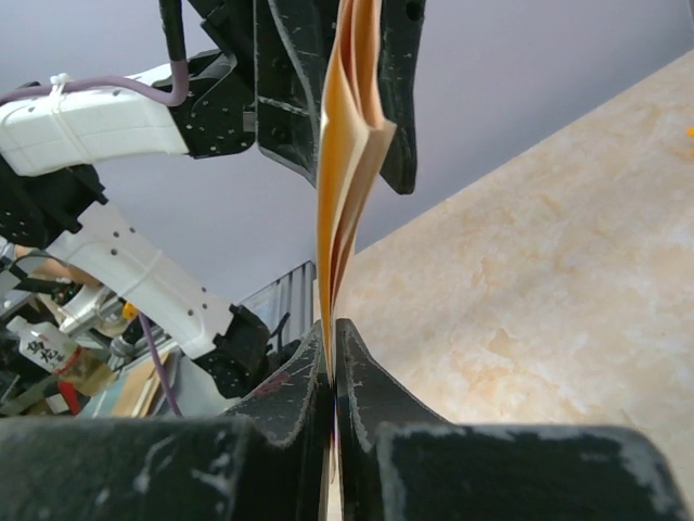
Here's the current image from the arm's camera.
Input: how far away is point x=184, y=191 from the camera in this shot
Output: 31.1 inches.
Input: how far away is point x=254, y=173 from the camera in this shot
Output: 30.8 inches.
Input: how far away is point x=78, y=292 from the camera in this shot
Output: 54.4 inches.
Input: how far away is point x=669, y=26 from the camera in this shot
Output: 27.6 inches.
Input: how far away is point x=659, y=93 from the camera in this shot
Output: 24.7 inches.
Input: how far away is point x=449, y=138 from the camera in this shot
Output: 30.4 inches.
